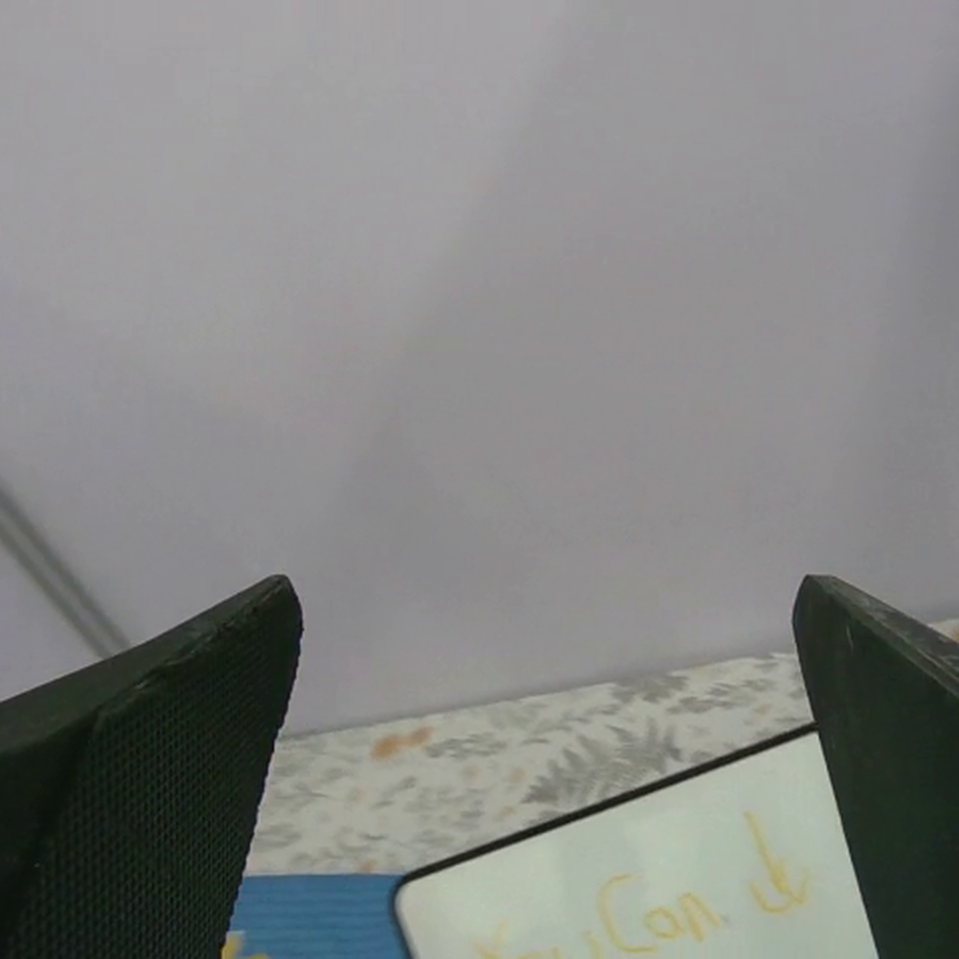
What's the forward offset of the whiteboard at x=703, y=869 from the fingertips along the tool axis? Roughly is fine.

Estimated 3 inches.

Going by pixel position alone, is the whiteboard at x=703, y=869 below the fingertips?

Yes.

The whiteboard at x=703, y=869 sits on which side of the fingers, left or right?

My answer: right.

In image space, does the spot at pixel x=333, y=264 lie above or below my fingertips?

In the image, the spot at pixel x=333, y=264 is above the fingertips.

